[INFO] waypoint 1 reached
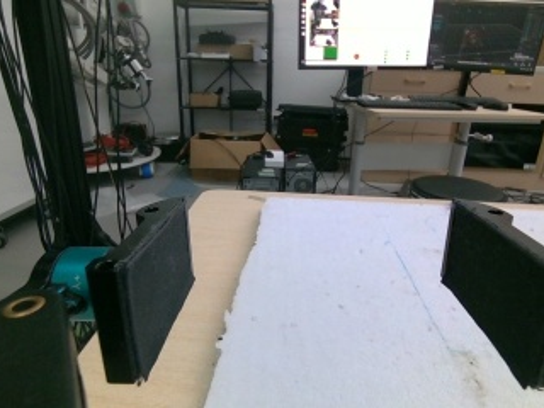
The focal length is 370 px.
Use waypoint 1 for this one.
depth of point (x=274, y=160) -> Around 1.64 m
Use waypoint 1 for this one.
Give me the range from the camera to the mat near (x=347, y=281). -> Around 0.29 m
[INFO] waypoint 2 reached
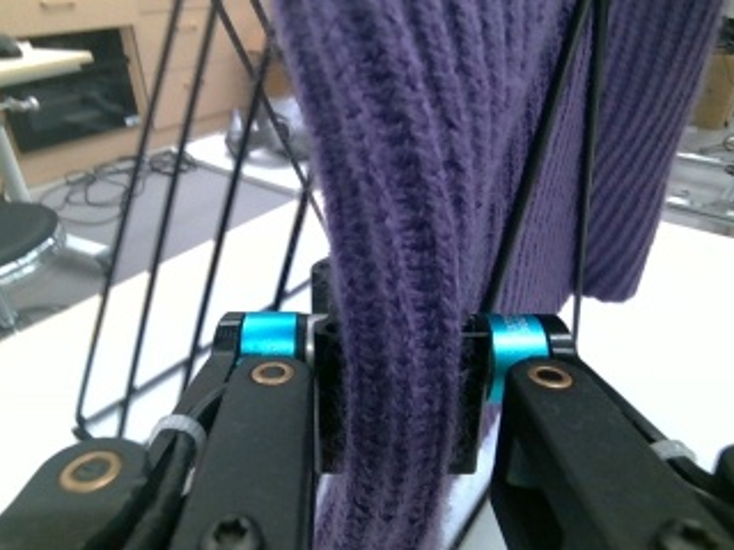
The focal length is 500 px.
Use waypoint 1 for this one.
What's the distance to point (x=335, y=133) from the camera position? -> Around 2.68 m
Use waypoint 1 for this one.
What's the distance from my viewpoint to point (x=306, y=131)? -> Around 2.73 m
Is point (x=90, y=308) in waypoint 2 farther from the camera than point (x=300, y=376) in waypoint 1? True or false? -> True
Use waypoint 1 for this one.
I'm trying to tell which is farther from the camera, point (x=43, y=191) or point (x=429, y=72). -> Point (x=429, y=72)
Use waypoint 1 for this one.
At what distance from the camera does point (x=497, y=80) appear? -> Around 2.30 m
